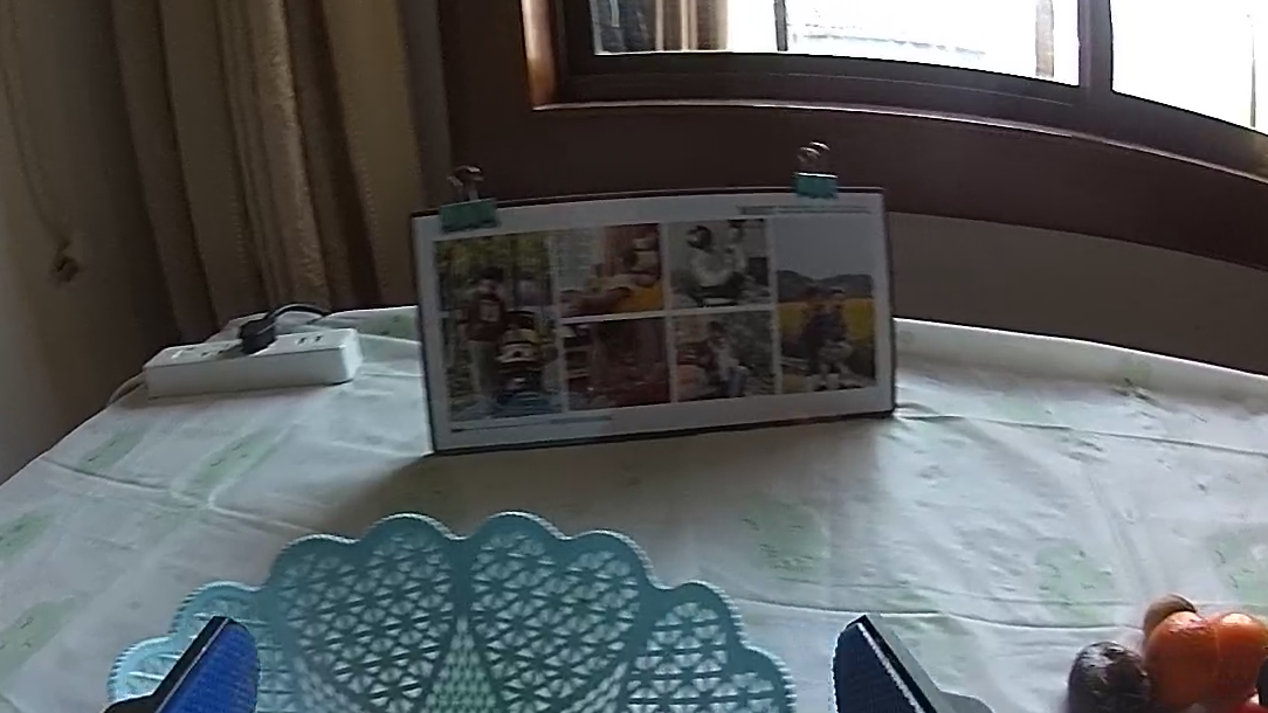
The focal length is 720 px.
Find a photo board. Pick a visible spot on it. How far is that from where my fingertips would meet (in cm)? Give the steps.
Where the fingertips would meet: at (539, 612), depth ~ 13.1 cm
Photo board: at (652, 317), depth ~ 42.0 cm
Ahead = object depth - fingertip depth = 42.0 - 13.1 = 28.9 cm
Right of the fingertips ~ 6.6 cm
Down from the fingertips ~ -9.8 cm
Total distance = sqrt(ahead**2 + right**2 + down**2) = sqrt(28.9**2 + 6.6**2 + (-9.8)**2) = 31.2 cm
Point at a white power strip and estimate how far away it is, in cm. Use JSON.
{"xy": [255, 361], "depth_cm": 53.8}
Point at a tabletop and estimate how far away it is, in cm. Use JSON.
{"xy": [956, 500], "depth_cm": 34.0}
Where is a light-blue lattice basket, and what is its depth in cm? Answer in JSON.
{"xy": [548, 628], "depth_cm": 26.1}
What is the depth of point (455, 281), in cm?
41.6
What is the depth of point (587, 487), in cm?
39.0
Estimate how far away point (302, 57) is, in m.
0.72
